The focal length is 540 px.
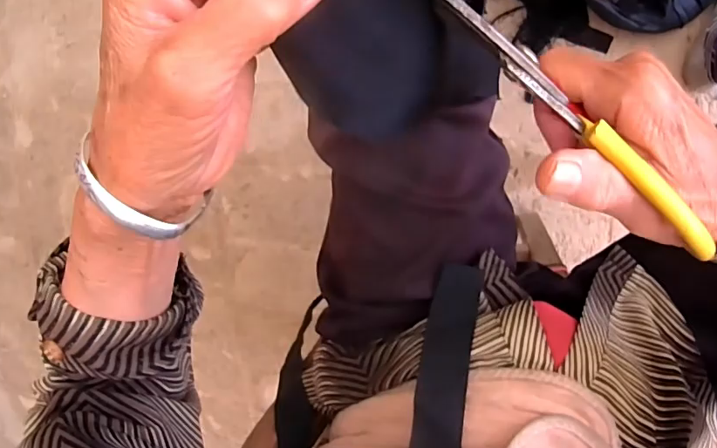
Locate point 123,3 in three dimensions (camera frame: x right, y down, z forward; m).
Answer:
(-0.073, -0.064, 0.142)

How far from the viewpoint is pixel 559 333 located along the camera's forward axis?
339mm

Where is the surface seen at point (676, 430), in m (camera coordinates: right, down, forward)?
(0.219, 0.155, 0.313)

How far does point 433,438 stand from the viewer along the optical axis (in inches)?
12.14

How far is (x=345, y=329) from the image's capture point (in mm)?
419

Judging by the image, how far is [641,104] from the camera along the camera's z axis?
18.5 centimetres

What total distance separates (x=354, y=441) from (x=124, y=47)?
1.049ft

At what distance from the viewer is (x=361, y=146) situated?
0.33 m

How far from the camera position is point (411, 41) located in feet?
0.57

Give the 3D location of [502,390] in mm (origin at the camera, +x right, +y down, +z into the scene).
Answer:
(90, 110, 328)

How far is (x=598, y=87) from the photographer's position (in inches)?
7.80

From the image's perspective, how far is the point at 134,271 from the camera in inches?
8.80

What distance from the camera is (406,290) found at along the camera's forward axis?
0.37 meters
